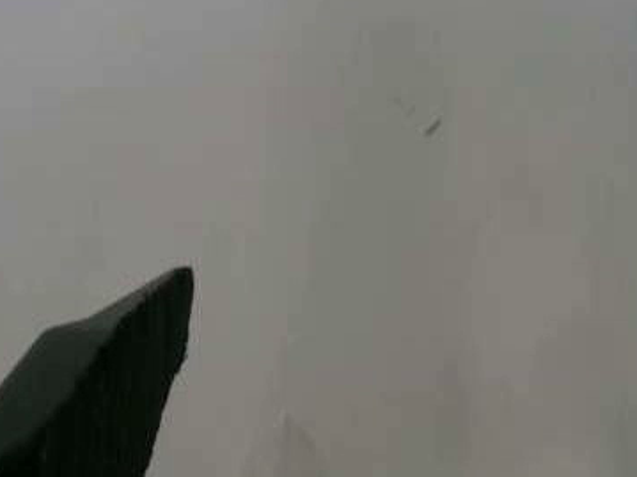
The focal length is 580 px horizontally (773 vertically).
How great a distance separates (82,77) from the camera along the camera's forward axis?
34.1cm

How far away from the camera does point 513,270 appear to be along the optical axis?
1.175ft

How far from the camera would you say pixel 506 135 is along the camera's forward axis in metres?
0.346

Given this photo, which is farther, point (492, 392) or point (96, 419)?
point (492, 392)

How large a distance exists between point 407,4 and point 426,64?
28 millimetres

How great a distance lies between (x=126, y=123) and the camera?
13.58 inches

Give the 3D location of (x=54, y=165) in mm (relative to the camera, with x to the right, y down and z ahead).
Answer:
(-152, -31, 348)

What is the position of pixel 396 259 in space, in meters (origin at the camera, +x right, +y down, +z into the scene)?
(0.048, 0.010, 0.357)

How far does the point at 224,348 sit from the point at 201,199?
7.1 cm

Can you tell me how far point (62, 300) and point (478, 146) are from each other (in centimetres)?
26.1

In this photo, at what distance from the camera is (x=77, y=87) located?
342mm

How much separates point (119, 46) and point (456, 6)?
19.2 cm

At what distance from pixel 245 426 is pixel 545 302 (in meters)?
0.204

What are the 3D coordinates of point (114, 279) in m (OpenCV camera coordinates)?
(-0.123, 0.019, 0.359)

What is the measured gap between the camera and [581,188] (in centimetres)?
35.1

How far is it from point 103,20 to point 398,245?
0.634 ft

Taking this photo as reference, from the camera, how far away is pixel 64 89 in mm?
342

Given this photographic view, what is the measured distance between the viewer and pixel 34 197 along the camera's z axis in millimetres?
351

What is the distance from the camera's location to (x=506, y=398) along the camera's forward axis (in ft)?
1.219

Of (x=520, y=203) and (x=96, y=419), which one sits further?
(x=520, y=203)

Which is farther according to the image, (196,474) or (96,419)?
(196,474)
